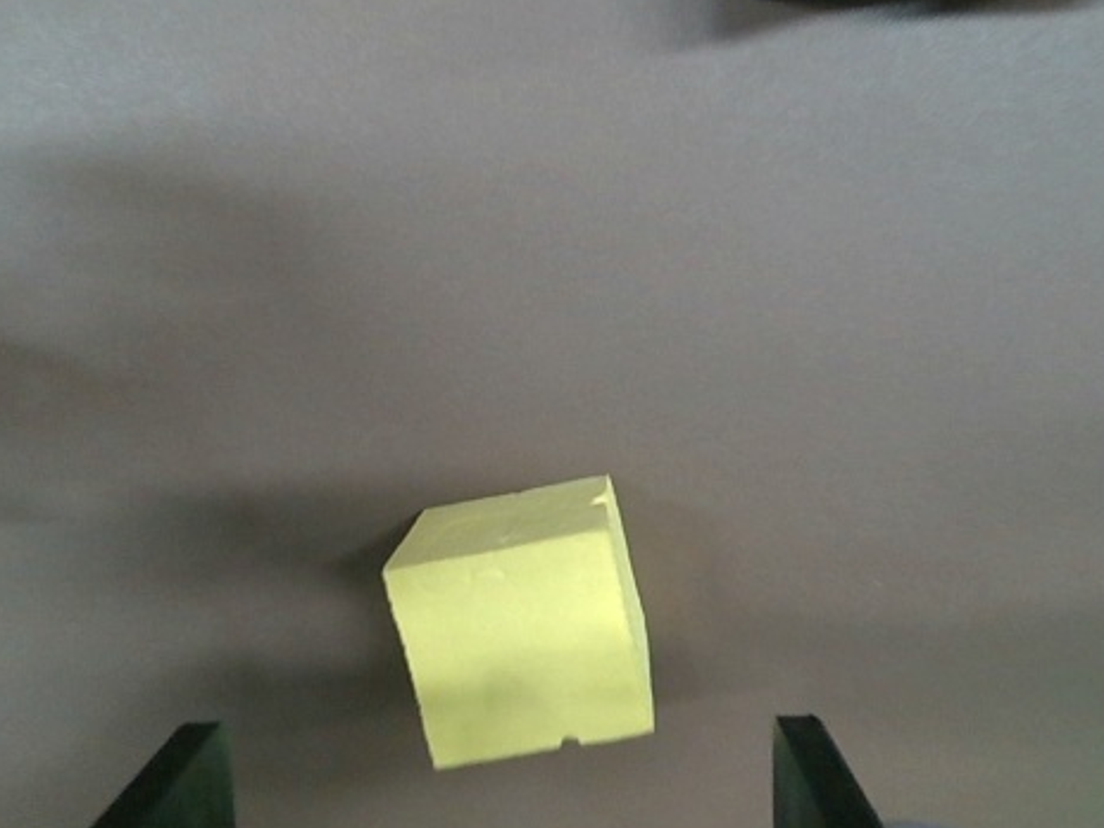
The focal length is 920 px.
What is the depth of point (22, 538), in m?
0.317
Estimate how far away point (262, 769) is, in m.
0.321
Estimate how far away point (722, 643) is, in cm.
29.9
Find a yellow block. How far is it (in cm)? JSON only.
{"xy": [522, 619], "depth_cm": 23.8}
